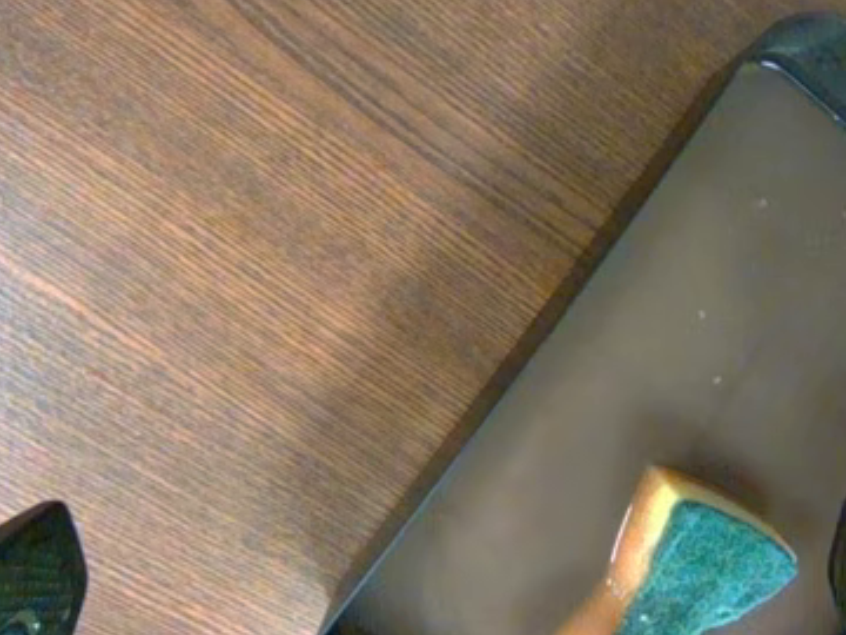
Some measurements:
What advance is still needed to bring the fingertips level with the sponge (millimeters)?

113 mm

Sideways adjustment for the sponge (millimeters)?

80 mm to the right

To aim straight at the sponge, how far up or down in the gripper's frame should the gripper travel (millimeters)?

125 mm down

